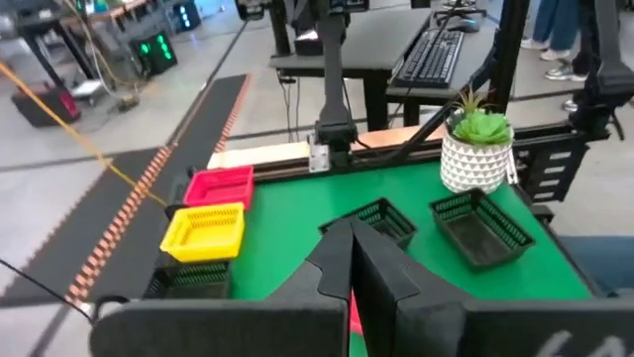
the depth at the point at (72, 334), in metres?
~1.52 meters
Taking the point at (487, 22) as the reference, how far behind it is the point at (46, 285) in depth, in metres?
~0.50 meters
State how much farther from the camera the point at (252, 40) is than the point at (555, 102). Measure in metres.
~2.66 meters
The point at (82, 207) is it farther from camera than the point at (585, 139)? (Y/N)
Y
